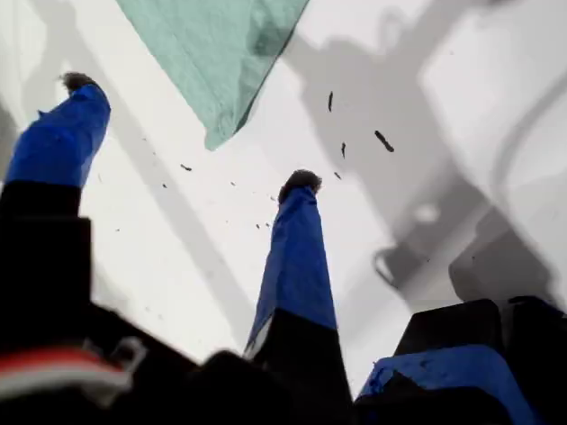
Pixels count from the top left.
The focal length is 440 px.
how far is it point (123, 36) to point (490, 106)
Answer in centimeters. 24.2 cm
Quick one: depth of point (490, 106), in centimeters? 21.1 cm
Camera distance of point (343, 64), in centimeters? 23.7 cm
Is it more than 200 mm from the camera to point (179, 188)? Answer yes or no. yes
